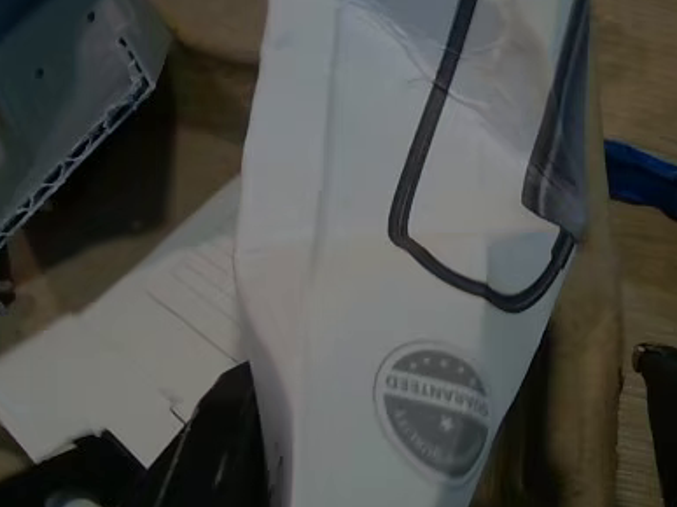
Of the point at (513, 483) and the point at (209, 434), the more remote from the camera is the point at (513, 483).
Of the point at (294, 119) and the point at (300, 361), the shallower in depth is the point at (300, 361).
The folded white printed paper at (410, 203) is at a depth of 0.09 m.
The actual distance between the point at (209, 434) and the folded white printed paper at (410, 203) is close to 0.04 m.
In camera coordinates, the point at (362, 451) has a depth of 0.07 m.
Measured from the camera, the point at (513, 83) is 0.10 m away.
